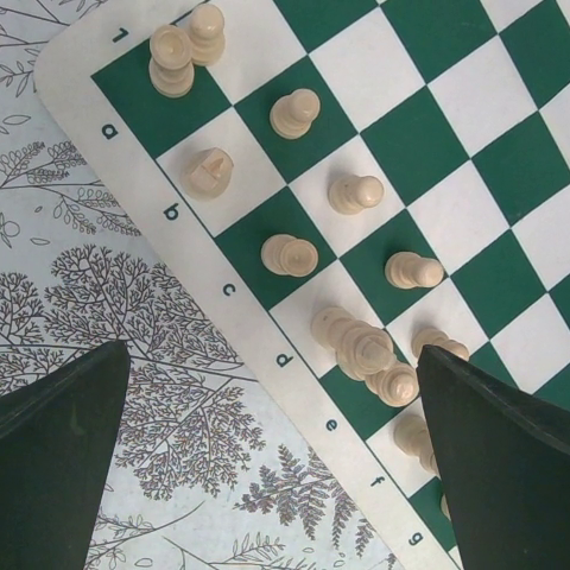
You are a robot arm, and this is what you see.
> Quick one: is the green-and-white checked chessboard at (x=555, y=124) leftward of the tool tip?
no
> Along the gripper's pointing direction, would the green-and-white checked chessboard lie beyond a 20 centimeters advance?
no
